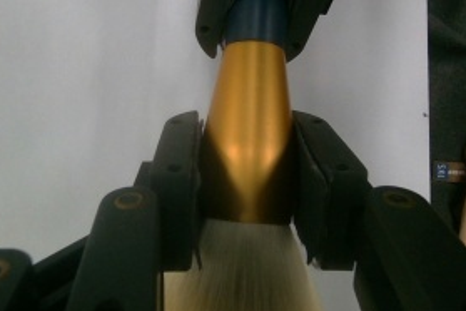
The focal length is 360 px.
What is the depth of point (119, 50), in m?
0.155
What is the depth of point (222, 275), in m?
0.070
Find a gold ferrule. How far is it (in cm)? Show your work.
Location: (246, 164)
Opposite edges: (248, 42), (248, 221)
Apparent span = 221 - 42 = 179 px
Physical span ~ 3.8 cm
Distance = focal length * physical span / apparent span = 360 * 3.8 / 179 = 7.6 cm
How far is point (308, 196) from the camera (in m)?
0.076
